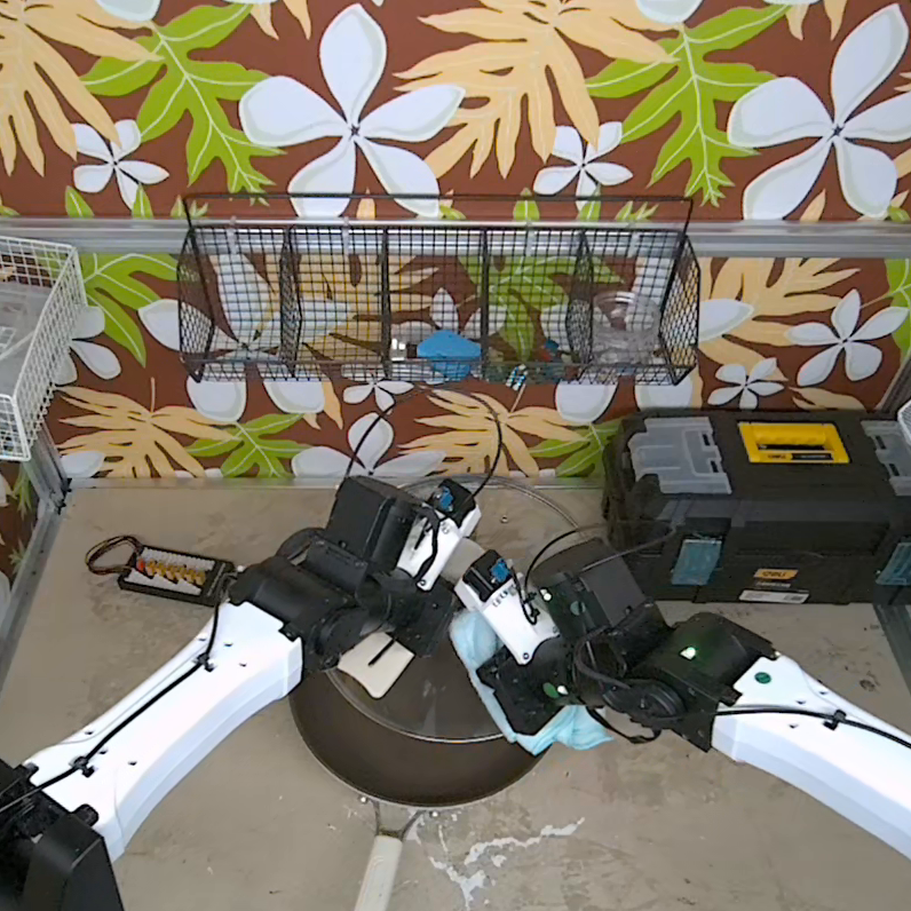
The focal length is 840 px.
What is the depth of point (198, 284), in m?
0.98
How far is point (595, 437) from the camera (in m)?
1.21
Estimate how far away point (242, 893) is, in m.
0.86
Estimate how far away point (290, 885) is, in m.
0.87
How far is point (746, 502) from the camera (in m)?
0.96
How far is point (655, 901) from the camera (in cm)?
86.0
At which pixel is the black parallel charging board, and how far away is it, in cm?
(156, 570), 110.9 cm
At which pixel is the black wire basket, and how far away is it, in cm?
(390, 287), 98.8 cm
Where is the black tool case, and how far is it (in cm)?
(841, 506), 97.3 cm
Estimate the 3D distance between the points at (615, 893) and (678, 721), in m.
0.39
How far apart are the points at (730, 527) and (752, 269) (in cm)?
31.4
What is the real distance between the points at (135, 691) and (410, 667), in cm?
31.9
